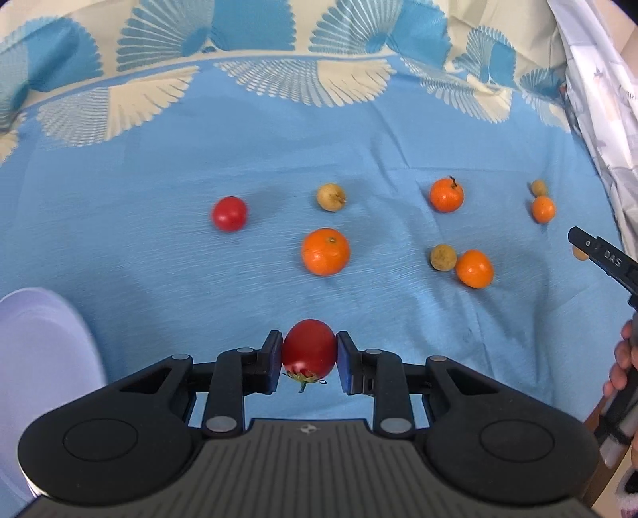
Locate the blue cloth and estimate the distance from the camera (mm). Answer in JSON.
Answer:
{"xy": [159, 279], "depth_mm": 223}

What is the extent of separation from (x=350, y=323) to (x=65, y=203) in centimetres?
31.6

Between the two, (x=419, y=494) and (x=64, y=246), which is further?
(x=64, y=246)

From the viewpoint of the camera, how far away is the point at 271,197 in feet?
0.881

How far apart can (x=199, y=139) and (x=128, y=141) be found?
91mm

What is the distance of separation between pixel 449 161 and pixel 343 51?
25.1 cm

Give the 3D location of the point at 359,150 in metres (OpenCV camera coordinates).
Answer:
(0.053, -0.128, 0.307)

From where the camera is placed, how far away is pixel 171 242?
0.778 ft

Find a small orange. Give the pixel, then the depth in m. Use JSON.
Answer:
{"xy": [543, 209], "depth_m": 0.304}

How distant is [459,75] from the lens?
1.386 feet

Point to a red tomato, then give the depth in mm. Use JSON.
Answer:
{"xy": [309, 349], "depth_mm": 129}

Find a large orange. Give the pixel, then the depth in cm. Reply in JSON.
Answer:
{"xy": [325, 252], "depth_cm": 22.7}

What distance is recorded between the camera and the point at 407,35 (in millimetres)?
376

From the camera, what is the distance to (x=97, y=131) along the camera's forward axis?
27.1 cm

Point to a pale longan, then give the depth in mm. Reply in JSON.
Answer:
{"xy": [330, 197], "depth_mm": 259}

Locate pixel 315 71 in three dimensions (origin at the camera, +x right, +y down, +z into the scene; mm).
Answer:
(6, -277, 357)

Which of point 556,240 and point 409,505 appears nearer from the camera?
point 409,505

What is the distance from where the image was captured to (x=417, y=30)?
14.39 inches

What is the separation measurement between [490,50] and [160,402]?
0.764 meters

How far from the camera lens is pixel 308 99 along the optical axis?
33.2cm

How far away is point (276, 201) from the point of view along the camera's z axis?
267 millimetres

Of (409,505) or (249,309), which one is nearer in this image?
(409,505)
